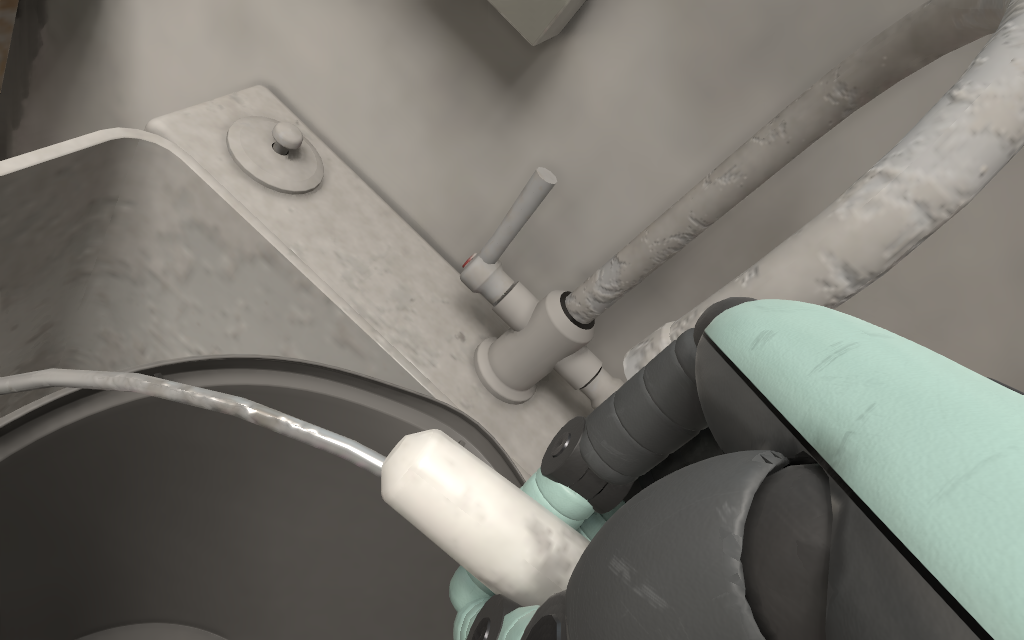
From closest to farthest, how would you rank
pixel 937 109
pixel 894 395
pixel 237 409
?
pixel 894 395, pixel 237 409, pixel 937 109

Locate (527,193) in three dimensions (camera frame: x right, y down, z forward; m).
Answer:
(0.009, -0.077, 0.413)

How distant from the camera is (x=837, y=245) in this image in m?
0.174

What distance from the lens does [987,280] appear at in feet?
1.309

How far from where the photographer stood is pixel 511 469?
0.333m

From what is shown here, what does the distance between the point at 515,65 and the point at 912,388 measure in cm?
40.7

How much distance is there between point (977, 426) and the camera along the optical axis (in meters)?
0.063

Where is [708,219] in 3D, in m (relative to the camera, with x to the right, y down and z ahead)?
(0.108, -0.055, 0.376)

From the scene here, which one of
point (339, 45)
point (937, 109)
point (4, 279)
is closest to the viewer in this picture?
point (937, 109)

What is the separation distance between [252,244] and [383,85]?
14.7 cm

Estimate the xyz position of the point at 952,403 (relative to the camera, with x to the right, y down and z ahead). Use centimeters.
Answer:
(4.4, 0.8, 6.8)

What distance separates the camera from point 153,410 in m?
0.269

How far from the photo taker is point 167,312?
0.493 metres

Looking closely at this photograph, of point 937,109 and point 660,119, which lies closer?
point 937,109

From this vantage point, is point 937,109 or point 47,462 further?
point 47,462

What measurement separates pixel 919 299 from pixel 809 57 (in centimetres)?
16.3

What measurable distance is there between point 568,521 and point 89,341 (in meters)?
0.516

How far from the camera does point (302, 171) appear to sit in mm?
473

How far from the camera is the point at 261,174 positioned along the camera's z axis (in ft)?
1.474

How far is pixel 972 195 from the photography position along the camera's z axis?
169 mm

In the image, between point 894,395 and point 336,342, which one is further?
point 336,342

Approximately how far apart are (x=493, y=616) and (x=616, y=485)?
37 millimetres

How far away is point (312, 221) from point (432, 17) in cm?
15.6
